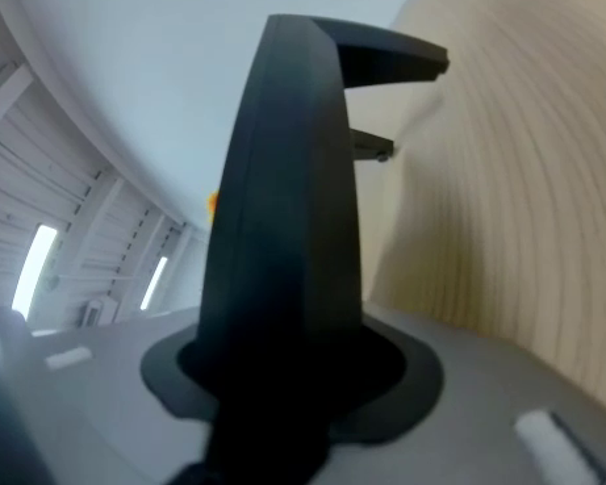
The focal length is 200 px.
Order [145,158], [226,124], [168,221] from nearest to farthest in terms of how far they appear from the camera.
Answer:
[226,124]
[145,158]
[168,221]

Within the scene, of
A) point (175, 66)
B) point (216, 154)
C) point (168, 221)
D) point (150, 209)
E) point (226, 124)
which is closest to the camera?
point (175, 66)

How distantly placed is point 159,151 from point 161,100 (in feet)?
1.939

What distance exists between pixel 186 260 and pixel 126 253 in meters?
1.277

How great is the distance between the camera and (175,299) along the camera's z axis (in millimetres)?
3686

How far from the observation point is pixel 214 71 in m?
0.475

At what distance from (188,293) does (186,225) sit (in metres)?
1.449

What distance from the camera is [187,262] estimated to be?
3861 mm

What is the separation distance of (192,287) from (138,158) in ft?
10.438

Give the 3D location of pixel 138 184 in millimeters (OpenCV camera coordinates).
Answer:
(-1995, -631, 1887)

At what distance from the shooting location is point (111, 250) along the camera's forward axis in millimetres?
2235

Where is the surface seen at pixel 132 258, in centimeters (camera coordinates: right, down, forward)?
(-284.9, 37.8, 271.8)

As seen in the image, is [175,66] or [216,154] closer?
[175,66]

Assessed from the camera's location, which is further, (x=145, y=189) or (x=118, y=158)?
(x=145, y=189)

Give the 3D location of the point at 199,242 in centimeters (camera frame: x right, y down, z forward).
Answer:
(-226.1, 5.3, 403.8)

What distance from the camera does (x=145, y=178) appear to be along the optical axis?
1761 mm

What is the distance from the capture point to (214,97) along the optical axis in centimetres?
58.8

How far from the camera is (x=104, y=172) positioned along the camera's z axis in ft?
5.008

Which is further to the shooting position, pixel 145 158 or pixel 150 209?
pixel 150 209

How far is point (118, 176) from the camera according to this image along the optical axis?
1.605 m

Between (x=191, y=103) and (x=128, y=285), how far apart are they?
346.3cm

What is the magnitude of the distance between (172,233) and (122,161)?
8.402 ft

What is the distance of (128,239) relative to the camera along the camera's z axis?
2592 mm
